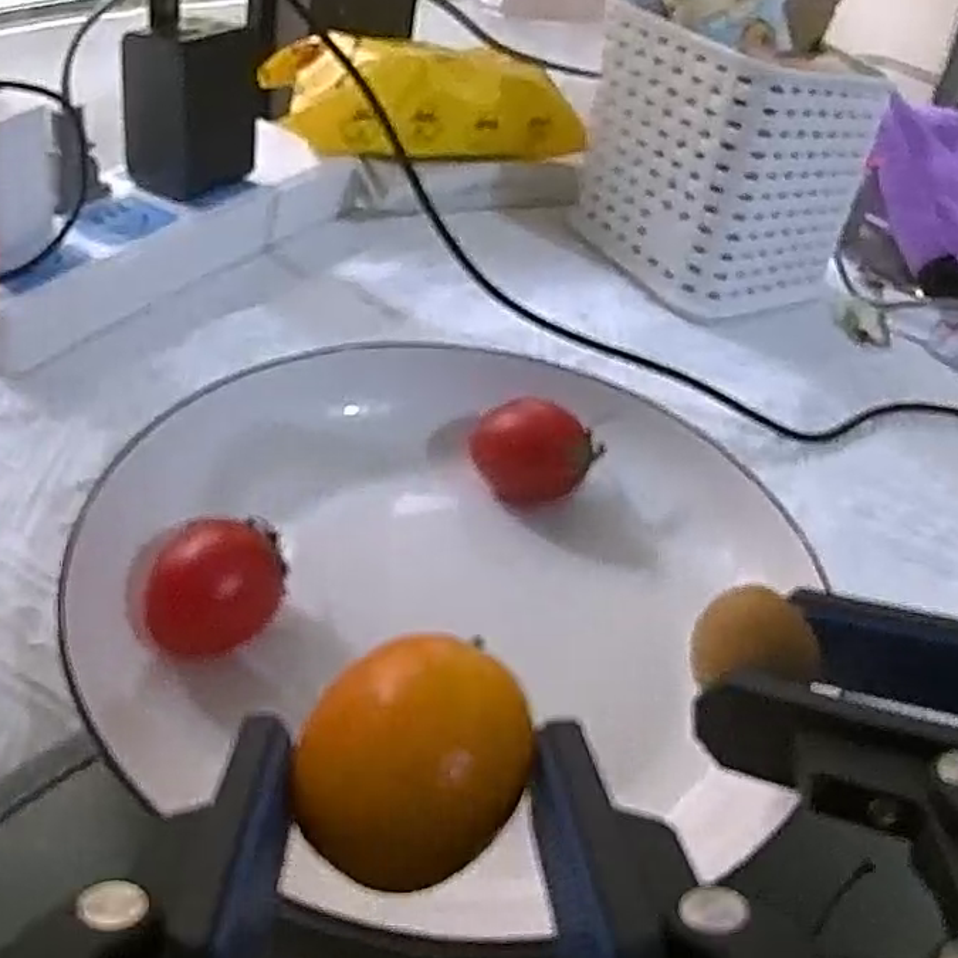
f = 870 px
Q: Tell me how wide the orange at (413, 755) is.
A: 2.9 centimetres.
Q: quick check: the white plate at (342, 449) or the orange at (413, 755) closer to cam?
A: The orange.
